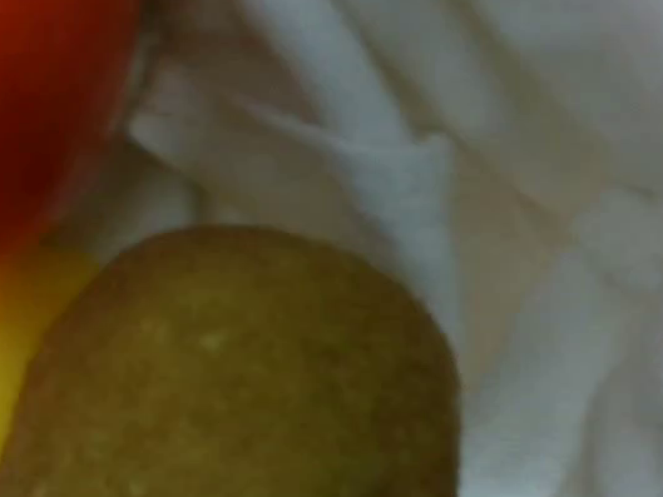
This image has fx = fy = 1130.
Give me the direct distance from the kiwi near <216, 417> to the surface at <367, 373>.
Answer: about 0.6 in
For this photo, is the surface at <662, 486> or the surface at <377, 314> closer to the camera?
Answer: the surface at <377, 314>
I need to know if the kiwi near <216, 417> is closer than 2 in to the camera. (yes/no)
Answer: no
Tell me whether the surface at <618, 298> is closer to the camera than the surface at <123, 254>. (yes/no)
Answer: no
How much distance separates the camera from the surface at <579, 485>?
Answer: about 7.4 in
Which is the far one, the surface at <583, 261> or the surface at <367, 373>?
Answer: the surface at <583, 261>
